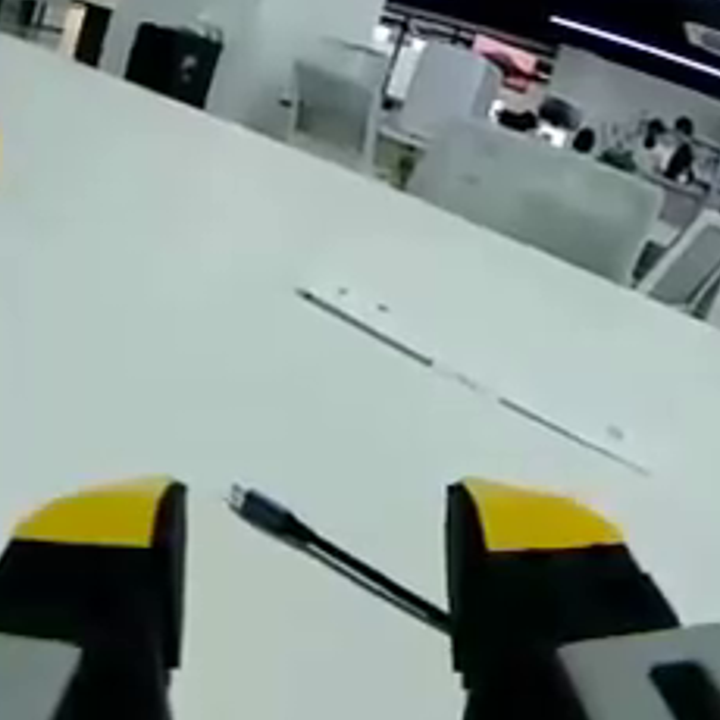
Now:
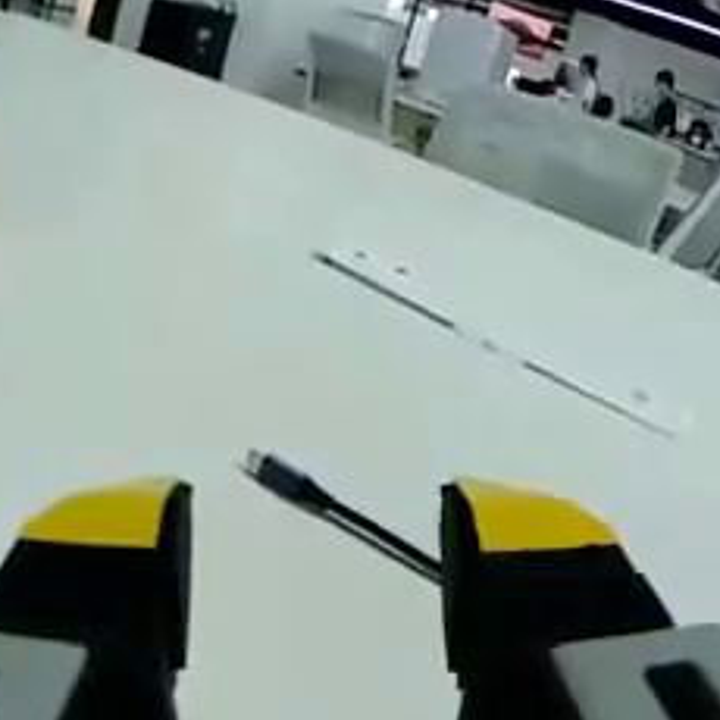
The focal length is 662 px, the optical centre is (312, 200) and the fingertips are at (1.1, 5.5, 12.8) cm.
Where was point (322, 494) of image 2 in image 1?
[304, 529]
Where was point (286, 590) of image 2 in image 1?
[269, 617]
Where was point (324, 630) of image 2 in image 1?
[305, 659]
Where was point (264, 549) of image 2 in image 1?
[248, 577]
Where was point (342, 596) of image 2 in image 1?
[322, 626]
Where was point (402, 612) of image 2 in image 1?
[380, 644]
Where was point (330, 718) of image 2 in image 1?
out of view
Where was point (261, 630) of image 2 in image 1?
[245, 658]
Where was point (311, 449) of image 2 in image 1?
[291, 485]
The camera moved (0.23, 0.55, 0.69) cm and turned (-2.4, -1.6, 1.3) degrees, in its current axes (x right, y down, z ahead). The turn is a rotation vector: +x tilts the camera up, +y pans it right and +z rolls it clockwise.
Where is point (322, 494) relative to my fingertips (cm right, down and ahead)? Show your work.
In image 1: (304, 529)
Lens distortion: too large to triangulate
Depth ≈ 23.4 cm
Right of the camera ≈ 0.4 cm
Down from the camera ≈ 11.2 cm
From the fingertips = (right, down, depth) - fingertips = (0.4, 11.2, 23.4) - (1.1, 5.5, 12.8) = (-0.7, 5.7, 10.6) cm
Between the fingers? no
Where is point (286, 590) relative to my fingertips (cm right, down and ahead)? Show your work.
In image 1: (269, 617)
Lens distortion: too large to triangulate
Depth ≈ 18.6 cm
Right of the camera ≈ -0.8 cm
Down from the camera ≈ 12.5 cm
From the fingertips = (right, down, depth) - fingertips = (-0.8, 12.5, 18.6) - (1.1, 5.5, 12.8) = (-1.9, 7.0, 5.8) cm
Between the fingers? no
